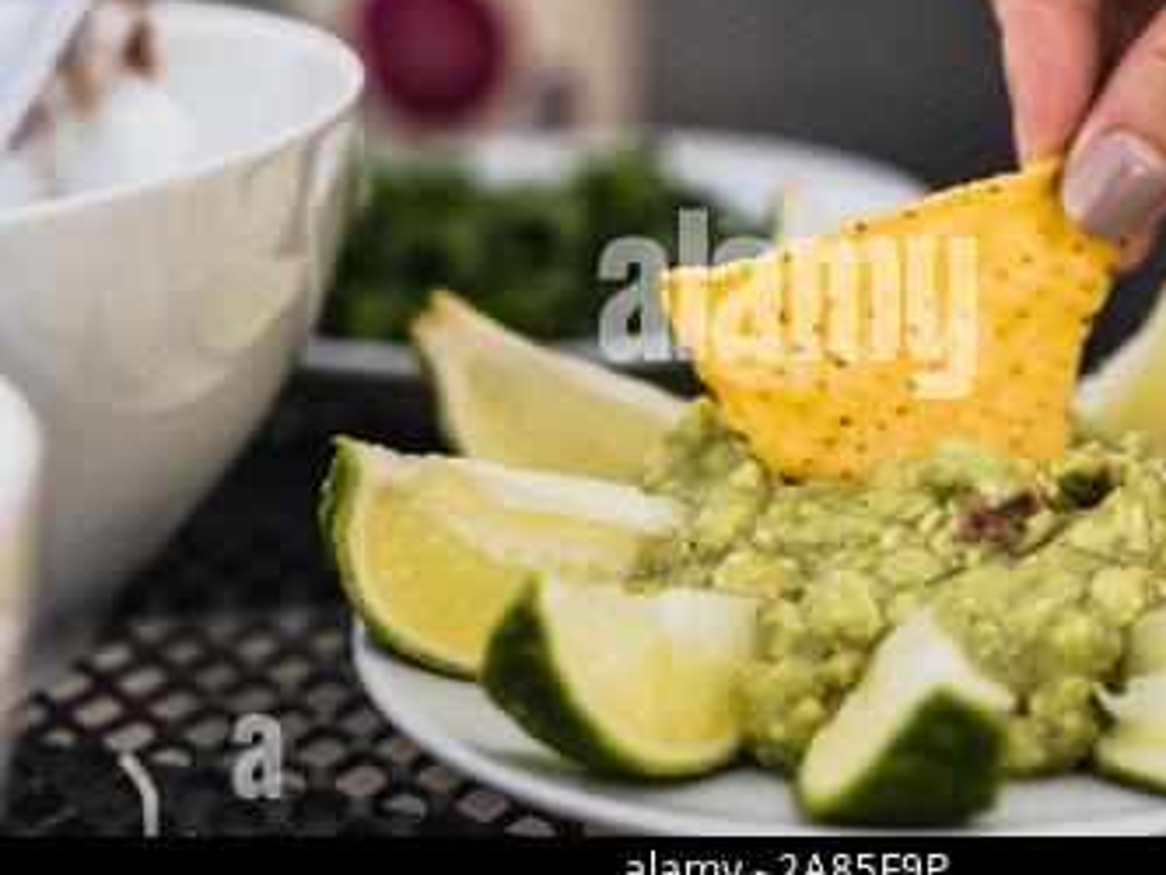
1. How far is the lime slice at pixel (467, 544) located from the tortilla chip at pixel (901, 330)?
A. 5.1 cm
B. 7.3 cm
B
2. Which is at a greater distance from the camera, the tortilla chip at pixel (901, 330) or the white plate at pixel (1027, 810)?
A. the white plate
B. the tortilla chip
B
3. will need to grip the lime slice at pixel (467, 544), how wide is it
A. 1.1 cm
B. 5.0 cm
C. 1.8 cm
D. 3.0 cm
D
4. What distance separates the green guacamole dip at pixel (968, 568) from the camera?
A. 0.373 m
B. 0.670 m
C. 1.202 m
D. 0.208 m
A
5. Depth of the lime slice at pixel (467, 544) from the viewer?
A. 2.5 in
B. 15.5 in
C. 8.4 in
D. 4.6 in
B
